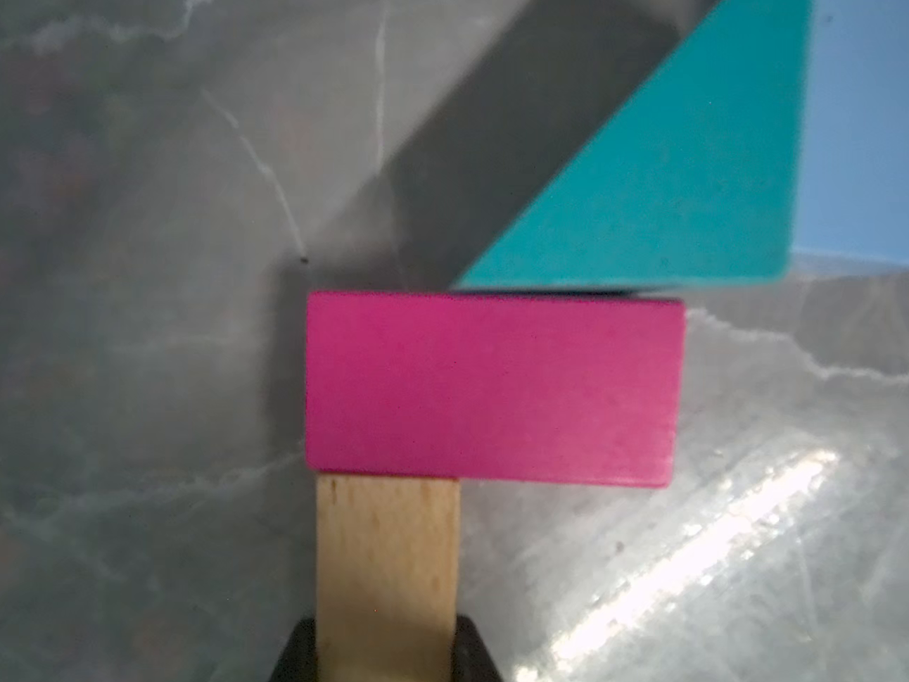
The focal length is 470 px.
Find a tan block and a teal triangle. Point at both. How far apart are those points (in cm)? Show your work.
Tan block: pixel (385, 556), depth: about 8.0 cm
Teal triangle: pixel (681, 167), depth: about 6.2 cm
Difference in the image plane: about 6.7 cm
Depth difference = 8.0 - 6.2 = 1.8 cm
Straight-line distance = sqrt(difference in the image plane^2 + depth difference^2) = sqrt(6.7^2 + 1.8^2) = 6.9 cm
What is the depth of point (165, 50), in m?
0.09
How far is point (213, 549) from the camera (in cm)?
10.0
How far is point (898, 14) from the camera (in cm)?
6.3
